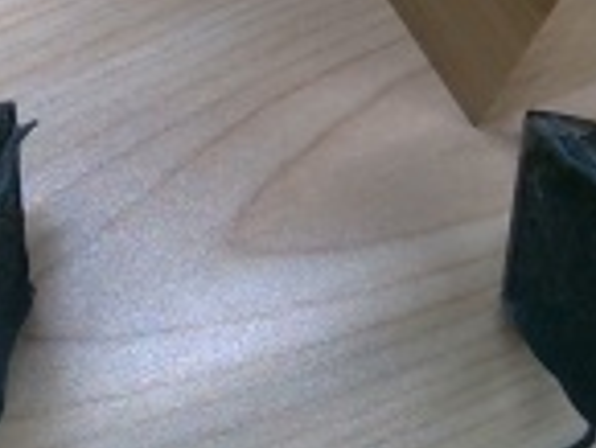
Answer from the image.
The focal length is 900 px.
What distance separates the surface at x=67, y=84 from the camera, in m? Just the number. 0.120
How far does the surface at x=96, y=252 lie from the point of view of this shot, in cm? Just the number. 11.2
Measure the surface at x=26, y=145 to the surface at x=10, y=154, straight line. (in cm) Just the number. 3.1
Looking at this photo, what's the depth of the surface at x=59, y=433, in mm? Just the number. 103
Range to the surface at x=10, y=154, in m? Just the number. 0.086
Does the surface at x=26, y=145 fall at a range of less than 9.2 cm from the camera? no
